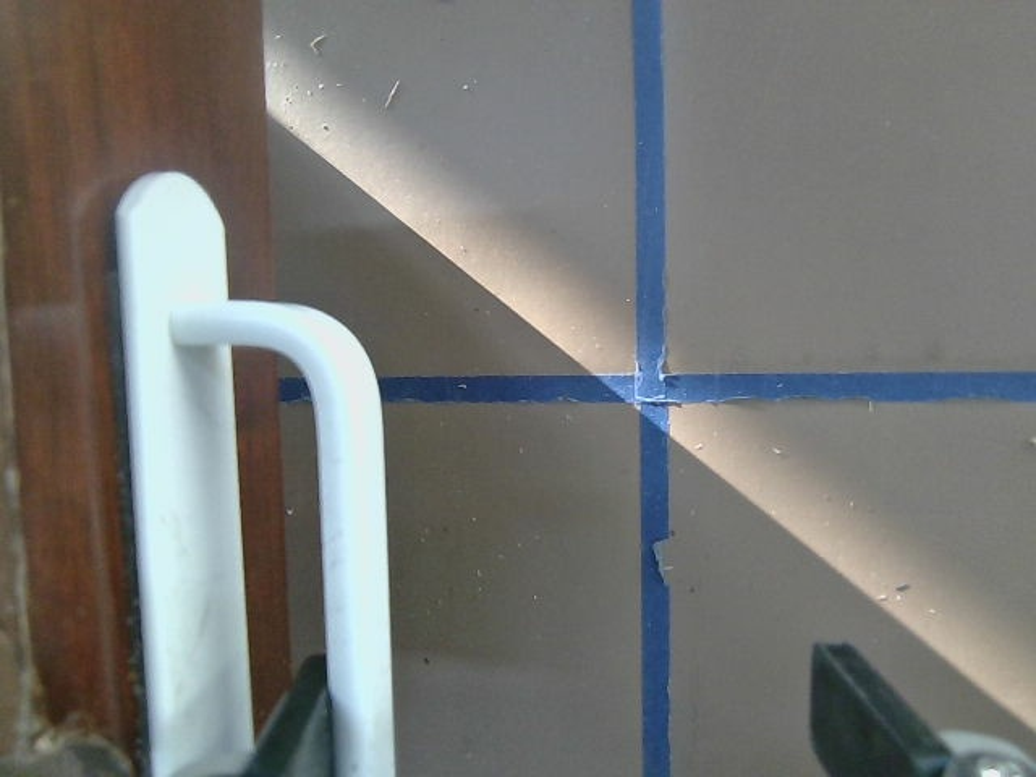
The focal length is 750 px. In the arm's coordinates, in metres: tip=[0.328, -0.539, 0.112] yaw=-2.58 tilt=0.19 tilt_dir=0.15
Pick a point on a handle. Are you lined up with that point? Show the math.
Handle: at (182, 327)
Spot straight below the gripper: (611, 542)
Error right in the picture ≈ -0.059 m
Error up in the picture ≈ 0.071 m
Picture right, in the arm's axes = (cos(yaw), sin(yaw)) = (cos(-2.58), sin(-2.58)) = (-0.846, -0.533)
Picture up, in the arm's axes = (-sin(yaw), cos(yaw)) = (0.533, -0.846)
Move = error right × picture right + error up × picture up = -0.059 × (-0.846, -0.533) + 0.071 × (0.533, -0.846) = (0.088, -0.029) m
New position = tip + move = (0.328, -0.539) + (0.088, -0.029) = (0.416, -0.568) m
Distance to move = √(0.088² + (-0.029)²) = 0.093 m
Lined up (within 0.02 m)? 0.093 ≥ 0.02, so no
